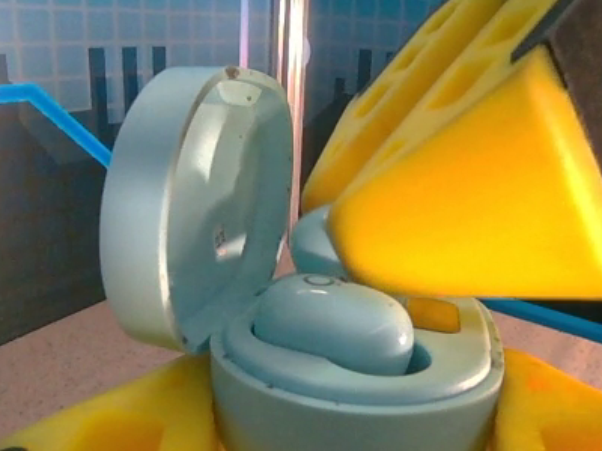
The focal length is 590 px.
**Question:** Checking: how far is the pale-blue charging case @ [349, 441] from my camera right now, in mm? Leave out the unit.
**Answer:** 65

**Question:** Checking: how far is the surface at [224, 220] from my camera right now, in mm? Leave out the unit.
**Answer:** 97

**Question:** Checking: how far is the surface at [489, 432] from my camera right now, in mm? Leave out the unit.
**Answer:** 72

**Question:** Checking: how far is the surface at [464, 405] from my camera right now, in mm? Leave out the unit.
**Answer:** 66

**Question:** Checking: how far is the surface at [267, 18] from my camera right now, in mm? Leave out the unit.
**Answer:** 837

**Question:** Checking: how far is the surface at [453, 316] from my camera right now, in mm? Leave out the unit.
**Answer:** 86

